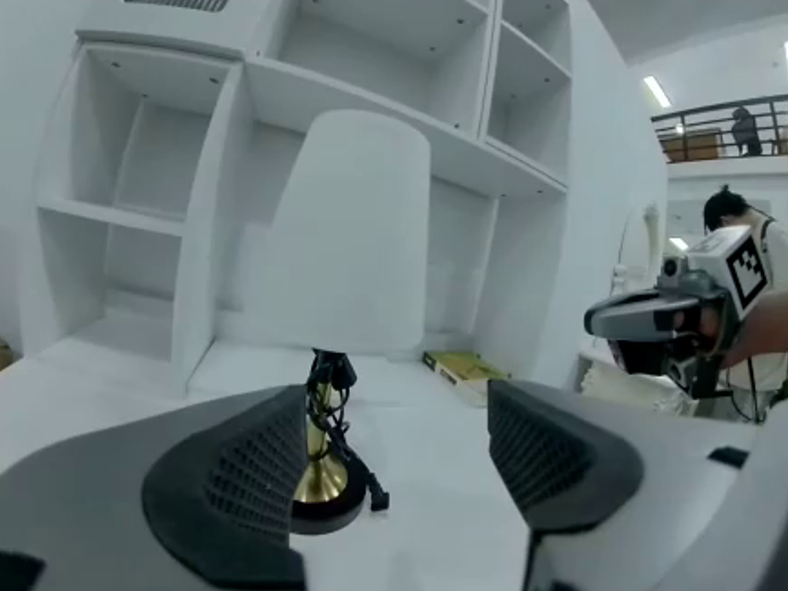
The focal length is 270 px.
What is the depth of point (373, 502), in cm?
22.8
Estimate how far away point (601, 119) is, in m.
1.01
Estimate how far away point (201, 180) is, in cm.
30.2
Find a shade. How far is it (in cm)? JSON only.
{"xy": [339, 282], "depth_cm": 17.4}
